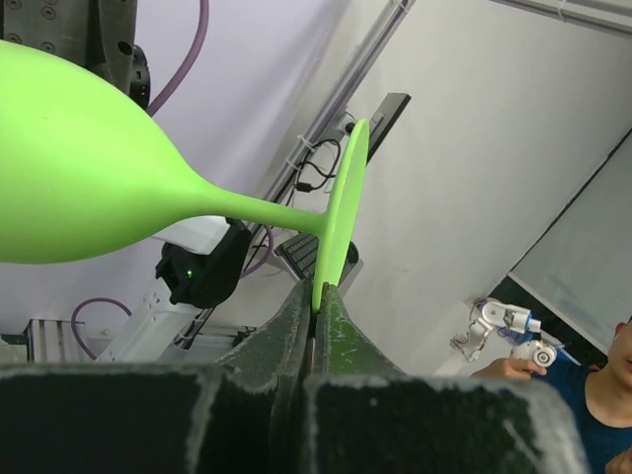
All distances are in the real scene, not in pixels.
Straight-line distance, the spot at pixel (473, 209) to the spot at pixel (416, 96): 2.3 feet.
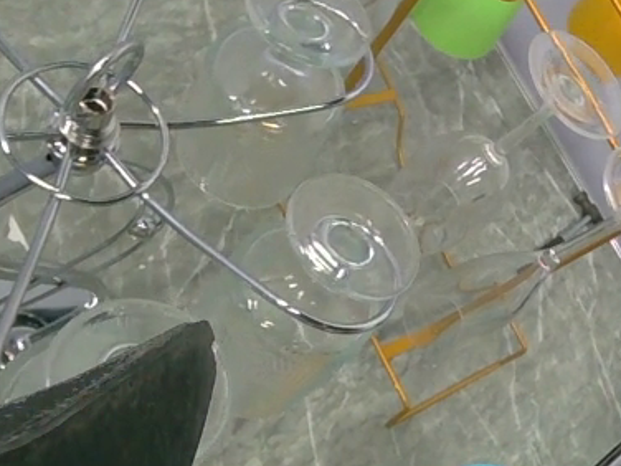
Straight-line distance, the spot at pixel (613, 303) to the spot at pixel (456, 83): 1.1 feet.
